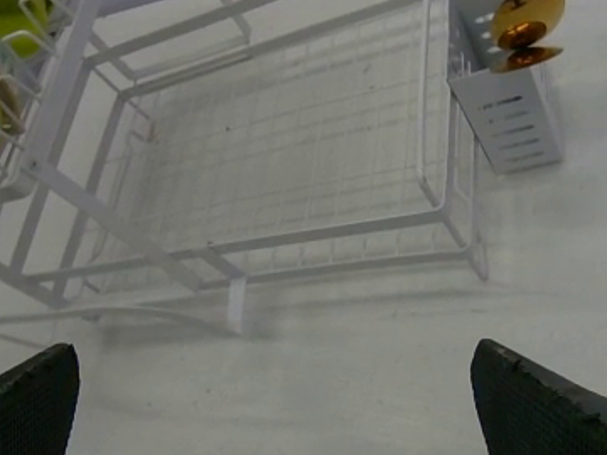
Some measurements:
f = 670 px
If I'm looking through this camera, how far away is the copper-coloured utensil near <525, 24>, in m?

Roughly 0.356 m.

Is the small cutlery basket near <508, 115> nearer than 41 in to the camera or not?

Yep.

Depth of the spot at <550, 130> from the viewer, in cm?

Looks like 46.3 cm.

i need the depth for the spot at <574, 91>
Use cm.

It's roughly 52.0 cm from the lens.

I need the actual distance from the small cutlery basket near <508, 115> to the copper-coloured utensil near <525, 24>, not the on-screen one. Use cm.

roughly 10.4 cm

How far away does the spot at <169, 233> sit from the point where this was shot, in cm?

65.8 cm, roughly.

